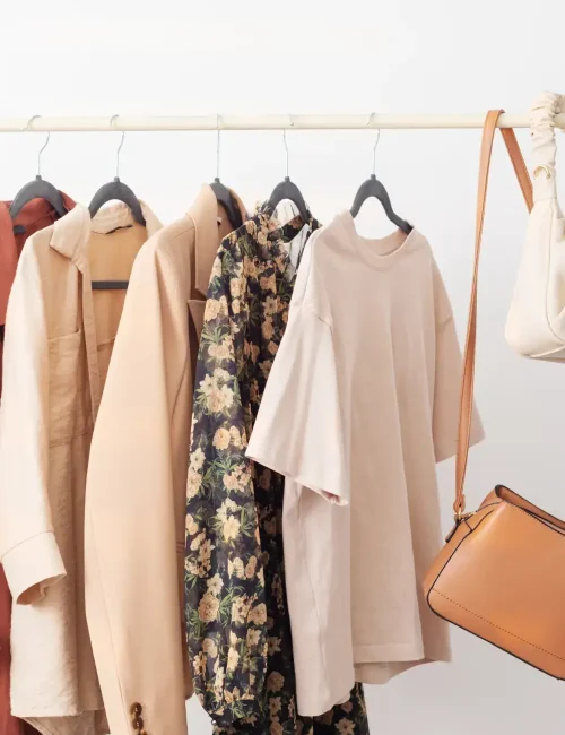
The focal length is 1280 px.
Which would be longer on a tape measure, the coat pocket near (66, 388) or the short sleeve near (304, 409)? Answer: The short sleeve is the bigger object.
Can u tell how long the shirt sleeve near (223, 518) is
A rough figure will do. Answer: I'd put the shirt sleeve near (223, 518) at 0.6 m.
How long is the beige oversized t-shirt dress near (363, 456), measured along its longest visible side? A rough figure will do. Answer: I'd guess 0.7 m.
